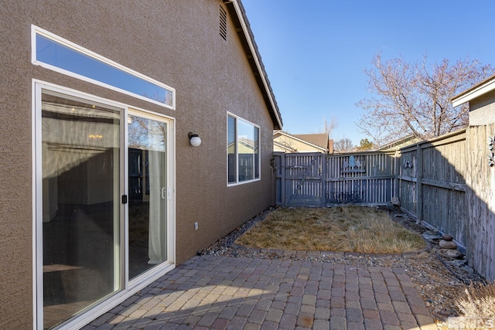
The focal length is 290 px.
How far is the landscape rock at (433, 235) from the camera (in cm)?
548.6
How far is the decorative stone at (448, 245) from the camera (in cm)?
466.0
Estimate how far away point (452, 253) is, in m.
4.477
